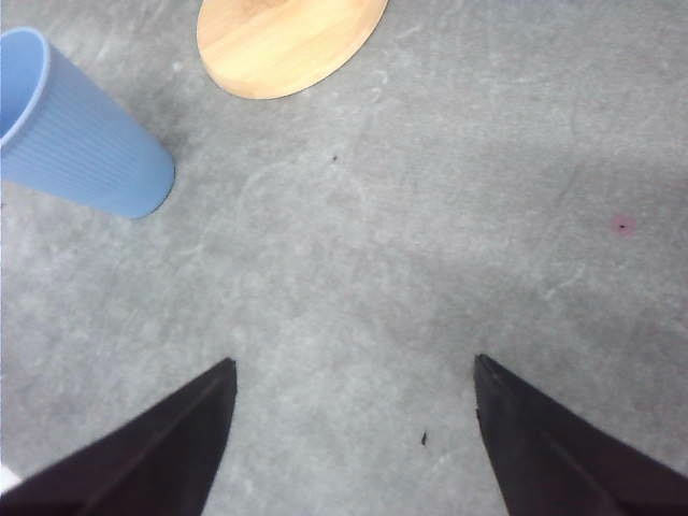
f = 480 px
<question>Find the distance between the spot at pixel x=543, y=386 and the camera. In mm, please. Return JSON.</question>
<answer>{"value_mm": 214}</answer>
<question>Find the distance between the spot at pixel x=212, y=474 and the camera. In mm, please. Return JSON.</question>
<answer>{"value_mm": 108}</answer>
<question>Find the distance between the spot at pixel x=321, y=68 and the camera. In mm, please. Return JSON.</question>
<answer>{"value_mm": 312}</answer>
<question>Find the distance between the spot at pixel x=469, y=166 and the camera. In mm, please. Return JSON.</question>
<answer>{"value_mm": 260}</answer>
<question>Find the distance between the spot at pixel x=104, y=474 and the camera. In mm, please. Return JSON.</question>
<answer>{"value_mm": 73}</answer>
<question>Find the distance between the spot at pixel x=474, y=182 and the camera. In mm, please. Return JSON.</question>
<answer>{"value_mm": 256}</answer>
